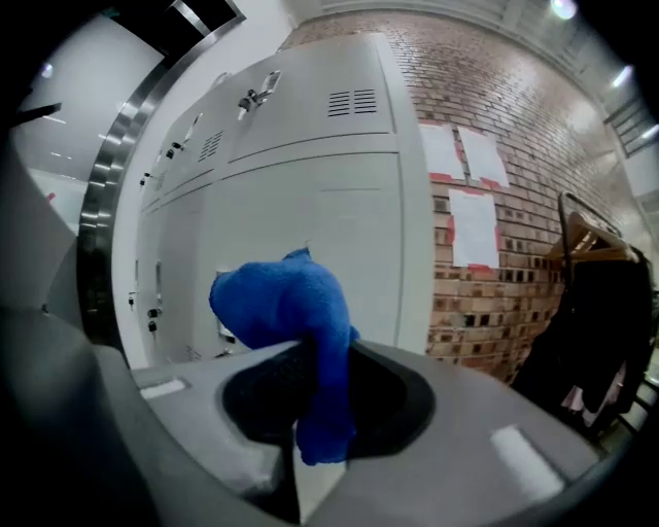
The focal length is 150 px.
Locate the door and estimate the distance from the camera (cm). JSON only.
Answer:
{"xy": [340, 216], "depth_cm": 16.0}

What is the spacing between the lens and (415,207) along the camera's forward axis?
0.452ft

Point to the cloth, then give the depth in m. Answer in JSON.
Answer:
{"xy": [288, 309], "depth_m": 0.101}

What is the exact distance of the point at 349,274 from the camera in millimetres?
158

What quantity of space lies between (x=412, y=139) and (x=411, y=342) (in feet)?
0.731

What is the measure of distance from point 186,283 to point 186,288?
0.40 inches

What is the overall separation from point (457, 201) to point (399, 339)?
0.620m

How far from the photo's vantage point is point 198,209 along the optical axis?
0.226m

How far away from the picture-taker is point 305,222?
0.171m

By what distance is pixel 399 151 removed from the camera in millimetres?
143

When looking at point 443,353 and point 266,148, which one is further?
point 443,353

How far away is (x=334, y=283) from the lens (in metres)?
0.109

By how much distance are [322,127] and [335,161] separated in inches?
2.53

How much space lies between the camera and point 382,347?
8.9cm

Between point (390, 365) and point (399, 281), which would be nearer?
point (390, 365)

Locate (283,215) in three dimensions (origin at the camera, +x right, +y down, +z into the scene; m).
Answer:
(-0.056, -0.056, 0.178)

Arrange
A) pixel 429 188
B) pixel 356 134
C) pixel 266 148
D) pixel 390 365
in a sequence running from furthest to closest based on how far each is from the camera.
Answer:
pixel 266 148 → pixel 356 134 → pixel 429 188 → pixel 390 365

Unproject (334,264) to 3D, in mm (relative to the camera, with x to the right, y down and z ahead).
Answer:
(4, 1, 162)

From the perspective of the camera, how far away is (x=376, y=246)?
151 millimetres

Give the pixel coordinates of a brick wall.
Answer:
(494, 124)
